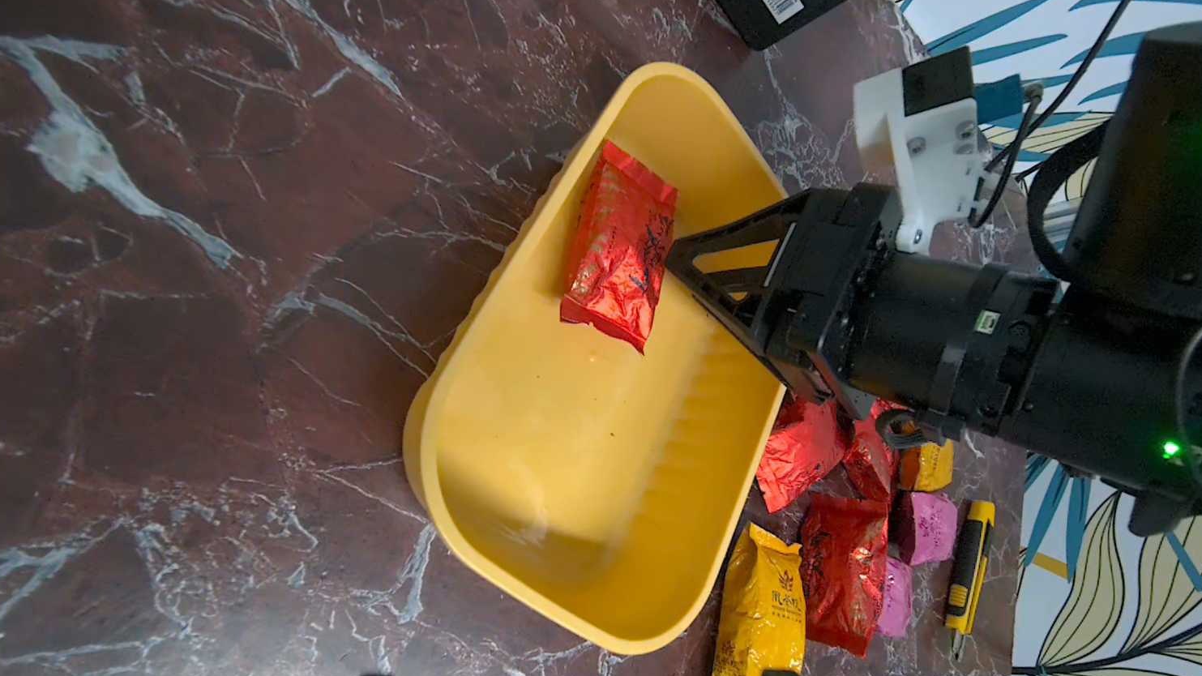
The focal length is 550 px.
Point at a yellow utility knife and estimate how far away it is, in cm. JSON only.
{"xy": [968, 567], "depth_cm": 54.0}
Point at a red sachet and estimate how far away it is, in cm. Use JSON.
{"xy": [622, 240], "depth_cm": 27.8}
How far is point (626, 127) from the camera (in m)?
0.296
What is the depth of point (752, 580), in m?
0.340
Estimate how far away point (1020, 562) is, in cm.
69.9
